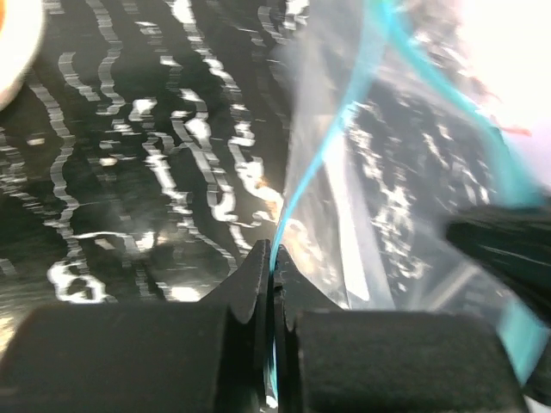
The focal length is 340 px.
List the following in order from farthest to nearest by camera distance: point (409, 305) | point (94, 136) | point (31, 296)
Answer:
1. point (409, 305)
2. point (94, 136)
3. point (31, 296)

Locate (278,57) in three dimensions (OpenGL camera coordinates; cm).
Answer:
(0.2, 15.6, -34.1)

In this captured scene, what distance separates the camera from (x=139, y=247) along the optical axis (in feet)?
0.877

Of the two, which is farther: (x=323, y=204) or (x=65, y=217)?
(x=323, y=204)

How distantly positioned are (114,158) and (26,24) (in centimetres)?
10.8

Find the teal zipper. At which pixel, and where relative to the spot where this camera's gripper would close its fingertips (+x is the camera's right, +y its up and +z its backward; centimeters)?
(297, 190), offset (2.3, 3.9, -18.9)

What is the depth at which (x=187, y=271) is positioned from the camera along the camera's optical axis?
0.925 ft

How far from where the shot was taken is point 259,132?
0.324m

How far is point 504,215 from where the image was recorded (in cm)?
11.0

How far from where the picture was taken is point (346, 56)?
1.252 feet

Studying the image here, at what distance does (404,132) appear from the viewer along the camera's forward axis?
0.409 metres

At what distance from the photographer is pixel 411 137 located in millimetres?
413

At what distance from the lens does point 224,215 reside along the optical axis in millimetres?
301

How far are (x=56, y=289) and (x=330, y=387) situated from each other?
0.270 metres

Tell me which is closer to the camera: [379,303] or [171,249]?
[171,249]

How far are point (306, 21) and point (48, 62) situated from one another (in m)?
0.251

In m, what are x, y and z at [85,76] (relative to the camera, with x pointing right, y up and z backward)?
(-0.151, 0.106, -0.262)

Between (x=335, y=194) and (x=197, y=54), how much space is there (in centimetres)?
19.1
